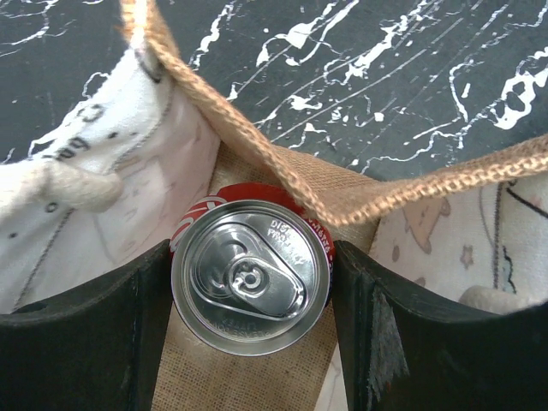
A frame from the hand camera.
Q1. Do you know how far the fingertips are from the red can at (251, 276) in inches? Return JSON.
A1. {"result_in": 1.5}

